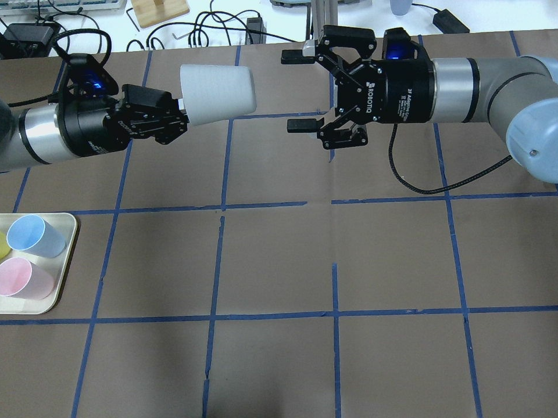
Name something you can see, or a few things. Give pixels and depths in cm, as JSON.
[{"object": "blue cup on desk", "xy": [399, 7], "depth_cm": 118.7}, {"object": "blue plastic cup", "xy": [30, 233], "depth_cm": 84.9}, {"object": "cream plastic tray", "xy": [66, 223], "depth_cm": 89.6}, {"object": "black power adapter", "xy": [448, 23], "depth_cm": 115.3}, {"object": "pink plastic cup", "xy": [14, 276], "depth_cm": 81.3}, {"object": "wooden board", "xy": [148, 13], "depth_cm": 126.2}]
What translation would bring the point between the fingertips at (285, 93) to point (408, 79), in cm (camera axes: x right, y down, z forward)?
14.0, -0.4, -3.8
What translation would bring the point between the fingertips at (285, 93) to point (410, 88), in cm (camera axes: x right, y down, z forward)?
14.3, 0.5, -3.7
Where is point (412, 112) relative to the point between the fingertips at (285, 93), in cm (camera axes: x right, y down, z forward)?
15.0, 2.9, -2.0
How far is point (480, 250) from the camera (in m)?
0.826
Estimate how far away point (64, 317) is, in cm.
80.7
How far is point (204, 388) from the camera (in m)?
0.742
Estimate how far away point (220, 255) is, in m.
0.848
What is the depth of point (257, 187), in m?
0.907
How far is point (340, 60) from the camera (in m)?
0.467
